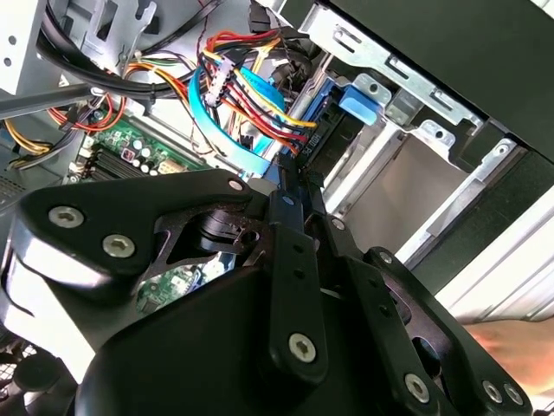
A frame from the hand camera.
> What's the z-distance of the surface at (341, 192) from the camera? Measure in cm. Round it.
around 17 centimetres
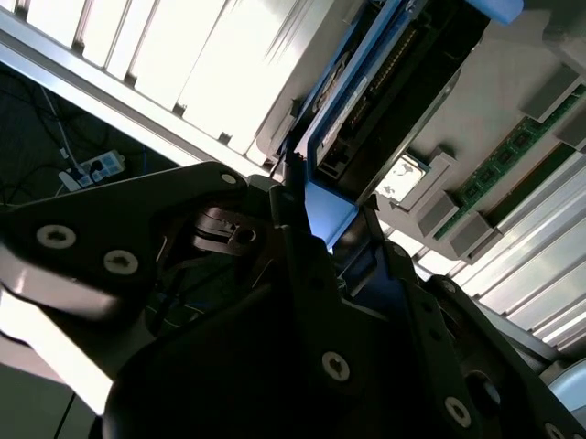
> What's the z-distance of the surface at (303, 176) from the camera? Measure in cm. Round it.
around 13 centimetres
